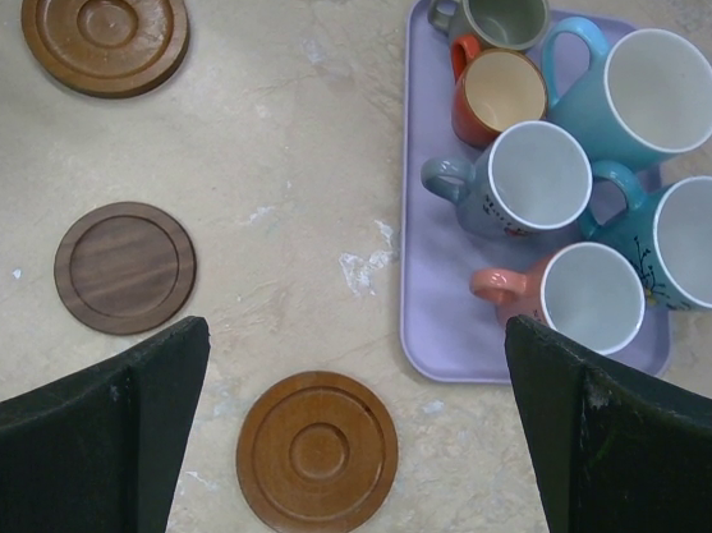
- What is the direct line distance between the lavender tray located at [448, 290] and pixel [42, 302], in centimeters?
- 27.9 centimeters.
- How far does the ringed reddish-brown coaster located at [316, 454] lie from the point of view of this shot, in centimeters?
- 33.8 centimeters.
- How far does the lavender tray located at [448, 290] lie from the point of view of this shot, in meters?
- 0.375 meters.
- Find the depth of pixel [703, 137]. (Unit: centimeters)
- 30.9 centimeters.
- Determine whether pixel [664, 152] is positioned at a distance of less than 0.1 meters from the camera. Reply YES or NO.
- NO.
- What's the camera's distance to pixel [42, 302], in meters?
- 0.329 meters.
